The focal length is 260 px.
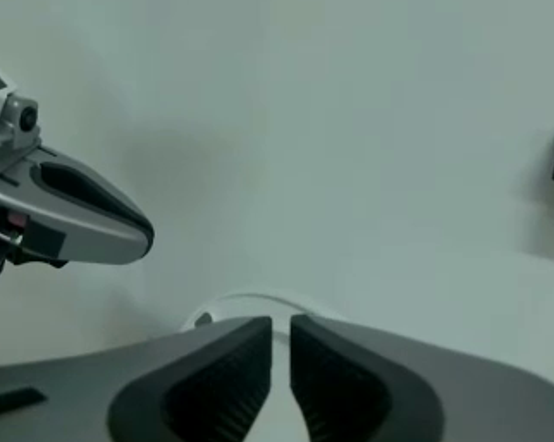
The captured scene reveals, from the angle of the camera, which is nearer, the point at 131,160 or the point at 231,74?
the point at 231,74

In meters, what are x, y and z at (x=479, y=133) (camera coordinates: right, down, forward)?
(0.356, -0.144, 0.370)

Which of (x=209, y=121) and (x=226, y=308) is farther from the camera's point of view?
(x=209, y=121)

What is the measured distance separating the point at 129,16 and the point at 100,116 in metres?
0.312

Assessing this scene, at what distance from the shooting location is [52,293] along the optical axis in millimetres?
628

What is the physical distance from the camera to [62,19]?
40.7 cm

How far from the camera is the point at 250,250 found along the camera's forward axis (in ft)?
2.158

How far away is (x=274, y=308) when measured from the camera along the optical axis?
30.2 centimetres

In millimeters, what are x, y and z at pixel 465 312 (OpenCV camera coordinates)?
(384, 196, 461)

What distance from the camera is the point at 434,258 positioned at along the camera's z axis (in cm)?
46.6

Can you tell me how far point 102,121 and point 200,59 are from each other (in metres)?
0.332

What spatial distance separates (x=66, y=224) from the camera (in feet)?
0.397

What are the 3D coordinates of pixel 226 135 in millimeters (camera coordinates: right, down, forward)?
(-124, -208, 600)

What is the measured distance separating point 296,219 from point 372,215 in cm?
16.5

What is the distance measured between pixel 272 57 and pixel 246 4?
0.162 meters

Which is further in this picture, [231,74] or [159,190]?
[159,190]

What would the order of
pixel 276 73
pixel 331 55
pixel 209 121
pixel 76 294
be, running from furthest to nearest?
pixel 76 294
pixel 209 121
pixel 276 73
pixel 331 55

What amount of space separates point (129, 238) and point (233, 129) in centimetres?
49.2

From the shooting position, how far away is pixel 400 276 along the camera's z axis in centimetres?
50.6

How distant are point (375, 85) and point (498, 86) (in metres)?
0.222

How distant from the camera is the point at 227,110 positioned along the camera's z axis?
0.580 m

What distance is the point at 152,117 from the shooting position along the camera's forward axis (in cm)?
70.0

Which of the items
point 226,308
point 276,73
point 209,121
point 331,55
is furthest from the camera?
point 209,121
